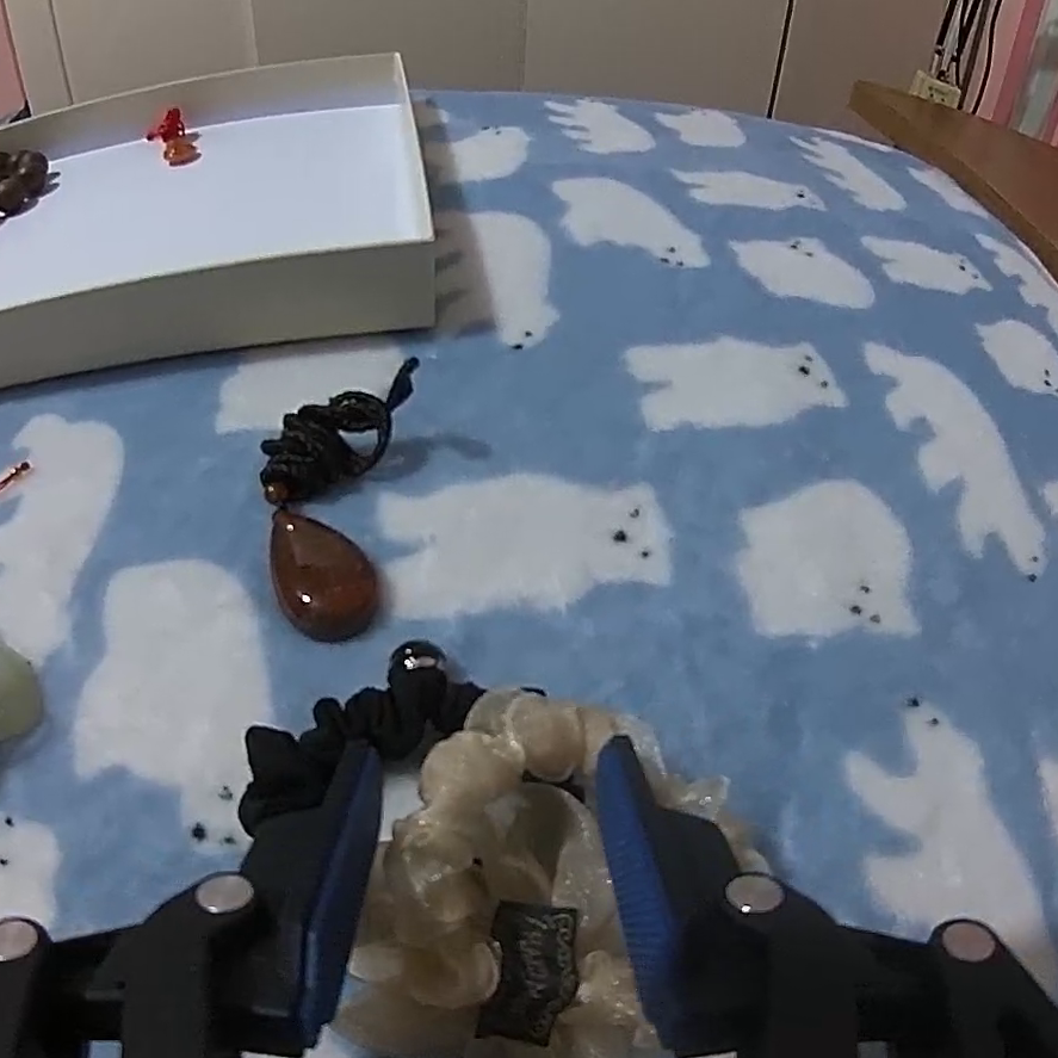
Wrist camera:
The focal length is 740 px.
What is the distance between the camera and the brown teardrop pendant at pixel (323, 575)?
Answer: approximately 17.1 cm
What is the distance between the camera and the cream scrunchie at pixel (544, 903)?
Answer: approximately 11.6 cm
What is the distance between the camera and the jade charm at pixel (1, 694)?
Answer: approximately 15.4 cm
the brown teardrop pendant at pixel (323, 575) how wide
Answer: approximately 2.6 cm
